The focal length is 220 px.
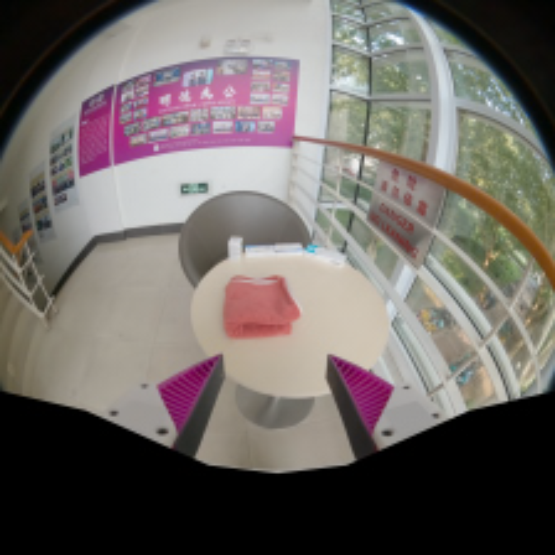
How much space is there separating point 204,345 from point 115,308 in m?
1.550

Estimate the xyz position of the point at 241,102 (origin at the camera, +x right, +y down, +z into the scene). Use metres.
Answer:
(-0.386, -1.852, 1.721)

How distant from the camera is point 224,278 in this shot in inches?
27.11

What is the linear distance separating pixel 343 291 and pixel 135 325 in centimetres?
149.3

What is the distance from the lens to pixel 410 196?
64.0cm

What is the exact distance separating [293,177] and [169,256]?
1.620 m

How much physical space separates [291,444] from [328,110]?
123.10 inches

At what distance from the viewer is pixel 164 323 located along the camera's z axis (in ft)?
4.655

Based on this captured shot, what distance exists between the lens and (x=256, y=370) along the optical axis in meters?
0.446

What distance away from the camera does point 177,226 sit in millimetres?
2498

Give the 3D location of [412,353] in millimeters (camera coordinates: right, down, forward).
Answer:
(1181, 670, 1545)

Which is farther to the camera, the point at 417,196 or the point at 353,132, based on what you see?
the point at 353,132

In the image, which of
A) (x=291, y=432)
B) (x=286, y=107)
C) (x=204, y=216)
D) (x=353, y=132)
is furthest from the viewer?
(x=353, y=132)

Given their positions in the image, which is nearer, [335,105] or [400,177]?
[400,177]

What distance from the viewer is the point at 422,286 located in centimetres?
169.0

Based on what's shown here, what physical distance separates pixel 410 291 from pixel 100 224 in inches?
153.04

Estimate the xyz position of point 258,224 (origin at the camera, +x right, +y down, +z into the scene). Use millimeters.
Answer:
(-123, -341, 1380)

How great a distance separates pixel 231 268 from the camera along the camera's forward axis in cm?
73.3

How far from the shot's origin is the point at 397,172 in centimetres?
67.6

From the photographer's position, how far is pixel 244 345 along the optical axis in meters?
0.495

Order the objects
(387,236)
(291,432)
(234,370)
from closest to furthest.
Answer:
(234,370) < (387,236) < (291,432)

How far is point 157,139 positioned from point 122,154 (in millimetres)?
509
